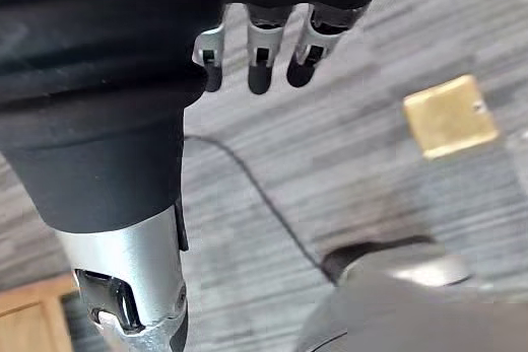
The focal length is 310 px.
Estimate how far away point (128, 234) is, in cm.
6.3
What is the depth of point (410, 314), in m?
0.14
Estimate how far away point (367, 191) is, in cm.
54.9
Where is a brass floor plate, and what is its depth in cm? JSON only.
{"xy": [449, 116], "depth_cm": 51.8}
